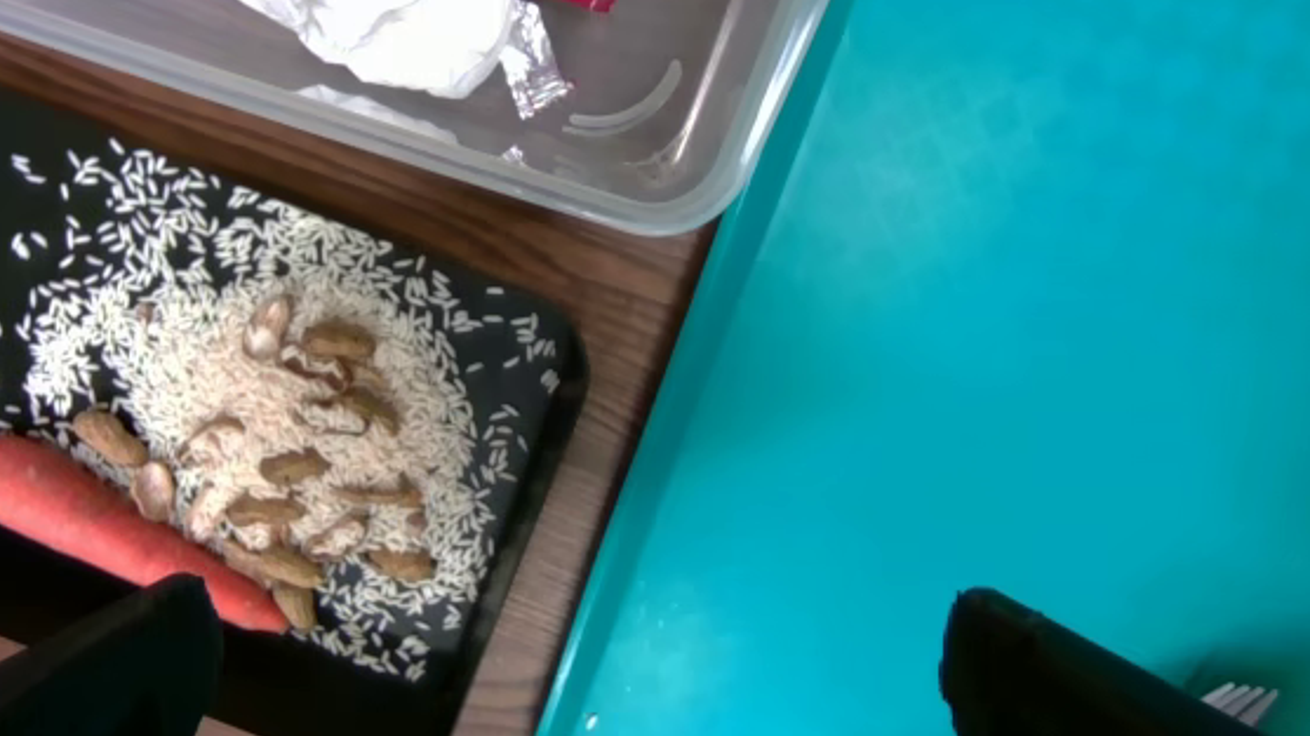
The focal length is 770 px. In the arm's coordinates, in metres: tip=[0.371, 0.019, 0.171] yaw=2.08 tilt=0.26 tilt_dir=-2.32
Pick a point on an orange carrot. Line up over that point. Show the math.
Orange carrot: pixel (29, 487)
Spot straight below the gripper: (623, 341)
Gap right in the picture ≈ -0.217 m
Gap up in the picture ≈ -0.058 m
Picture right, in the arm's axes = (cos(yaw), sin(yaw)) = (cos(2.08), sin(2.08)) = (-0.487, 0.873)
Picture up, in the arm's axes = (-sin(yaw), cos(yaw)) = (-0.873, -0.487)
Move = gap right · picture right + gap up · picture up = -0.217 · (-0.487, 0.873) + (-0.058) · (-0.873, -0.487) = (0.156, -0.161) m
Target = tip + move = (0.371, 0.019) + (0.156, -0.161) = (0.527, -0.142) m
Length of the move = √(0.156² + (-0.161)²) = 0.224 m
Lined up already (within 0.02 m)? 0.224 ≥ 0.02, so no
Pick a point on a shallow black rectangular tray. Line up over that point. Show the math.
Shallow black rectangular tray: pixel (358, 718)
Spot straight below the gripper: (623, 341)
Gap right in the picture ≈ -0.098 m
Gap up in the picture ≈ -0.149 m
Picture right, in the arm's axes = (cos(yaw), sin(yaw)) = (cos(2.08), sin(2.08)) = (-0.487, 0.873)
Picture up, in the arm's axes = (-sin(yaw), cos(yaw)) = (-0.873, -0.487)
Move = gap right · picture right + gap up · picture up = -0.098 · (-0.487, 0.873) + (-0.149) · (-0.873, -0.487) = (0.178, -0.013) m
Target = tip + move = (0.371, 0.019) + (0.178, -0.013) = (0.549, 0.006) m
Length of the move = √(0.178² + (-0.013)²) = 0.178 m
Lined up already (within 0.02 m)? 0.178 ≥ 0.02, so no
